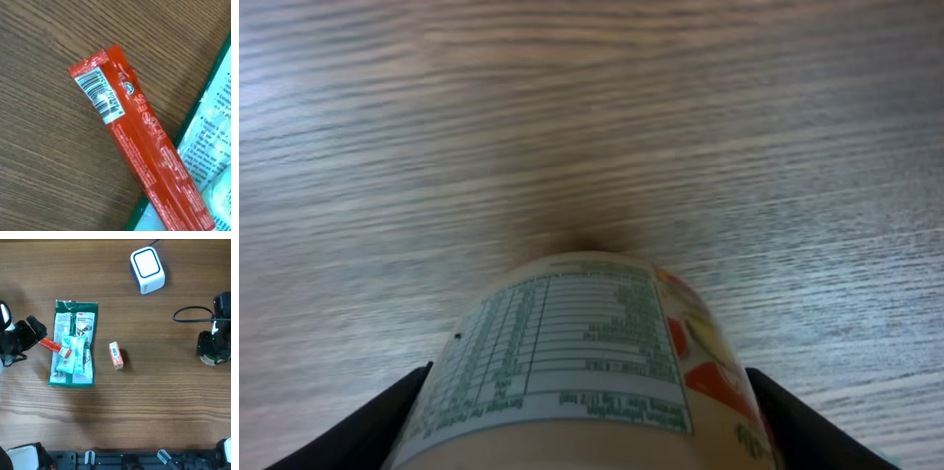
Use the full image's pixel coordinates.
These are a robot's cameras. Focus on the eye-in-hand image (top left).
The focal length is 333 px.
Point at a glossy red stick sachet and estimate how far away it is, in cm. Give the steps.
Position in the image: (149, 167)
Edges: (141, 182), (180, 159)
Size in pixels = √((180 - 141)² + (182 - 159)²) = 45 px
Real size ≈ 2.6 cm
Depth = focal length · real size / size in pixels = 333 · 2.6 / 45 = 19.2 cm
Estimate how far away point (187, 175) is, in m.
0.195
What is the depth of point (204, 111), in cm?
21.3
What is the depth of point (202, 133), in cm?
21.2
